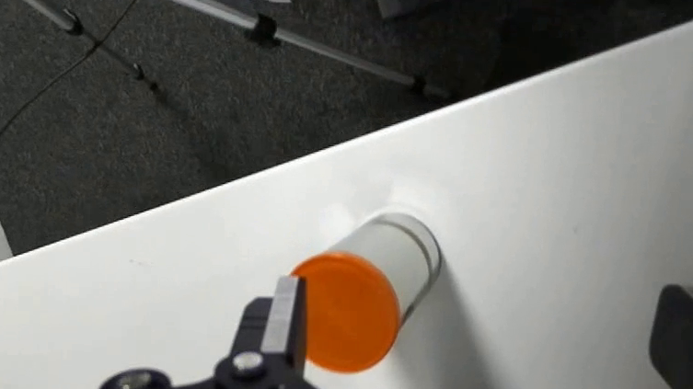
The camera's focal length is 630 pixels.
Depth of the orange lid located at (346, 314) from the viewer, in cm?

37.7 cm or so.

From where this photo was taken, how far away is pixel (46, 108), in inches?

Maybe 70.1 in.

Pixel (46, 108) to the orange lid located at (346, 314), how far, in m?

About 1.668 m apart.

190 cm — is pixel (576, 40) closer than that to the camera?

yep

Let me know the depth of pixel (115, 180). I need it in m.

It's about 1.732 m away.

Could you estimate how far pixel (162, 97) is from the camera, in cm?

Maybe 163.3 cm.

